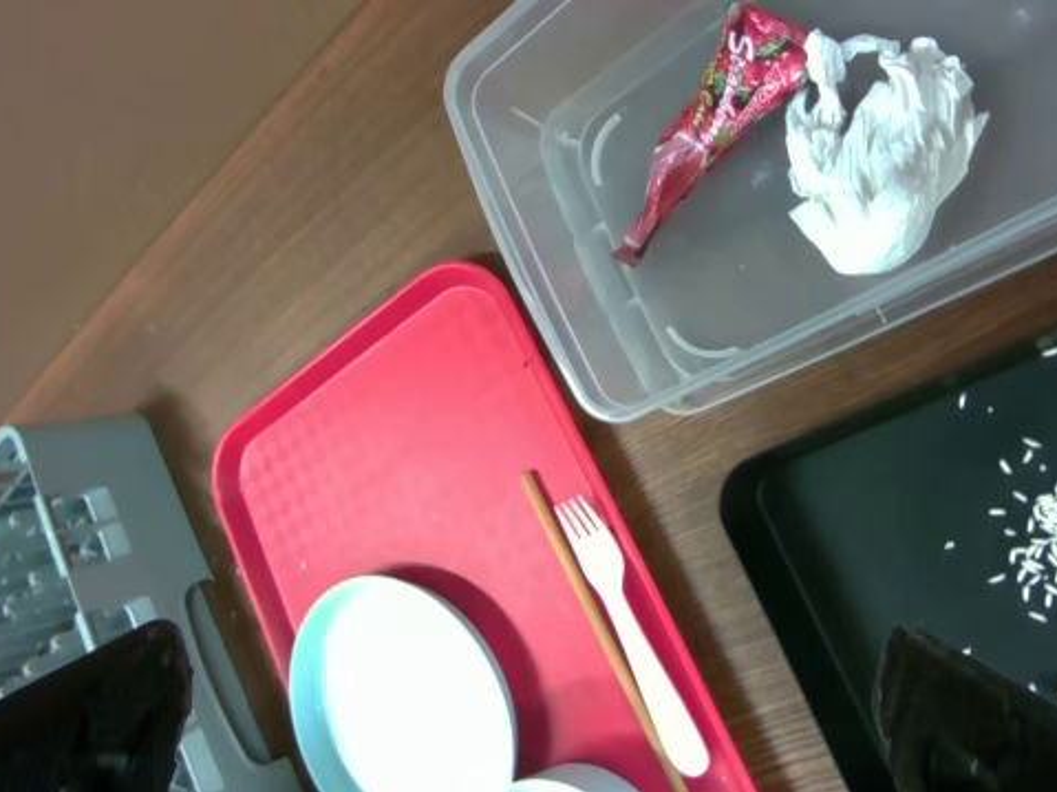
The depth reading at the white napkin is 0.298 meters.
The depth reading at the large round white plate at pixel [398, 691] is 0.478 meters.
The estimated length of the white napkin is 0.102 meters.
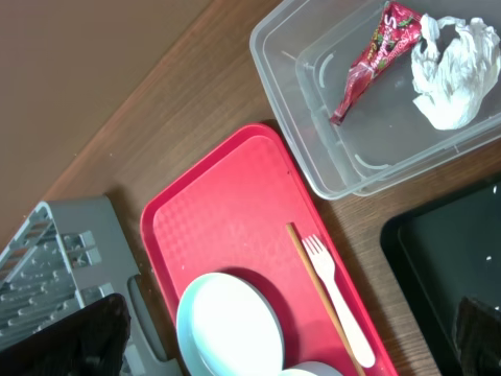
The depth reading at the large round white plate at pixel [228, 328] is 0.478 meters.
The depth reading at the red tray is 0.486 meters.
